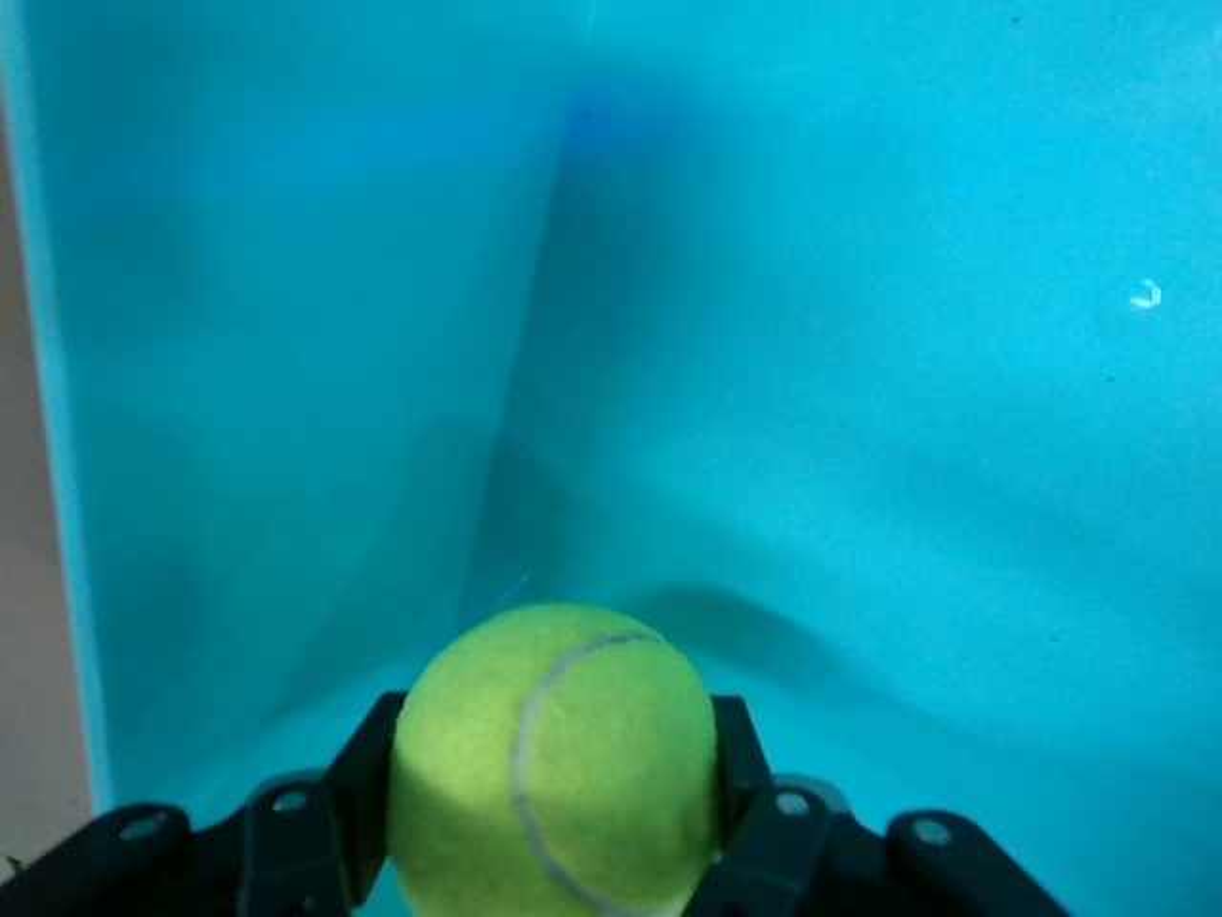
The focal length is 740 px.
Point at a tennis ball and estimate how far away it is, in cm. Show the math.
Location: (554, 791)
Opposite edges: (392, 760), (715, 760)
Apparent size = 715 − 392 = 323 px
True size ≈ 5.7 cm
Distance = focal length × true size ÷ apparent size = 740 × 5.7 ÷ 323 = 13.1 cm
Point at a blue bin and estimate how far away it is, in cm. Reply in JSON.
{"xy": [783, 329], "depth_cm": 15.7}
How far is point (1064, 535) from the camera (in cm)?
15.0
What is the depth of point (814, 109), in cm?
13.9
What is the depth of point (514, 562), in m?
0.209
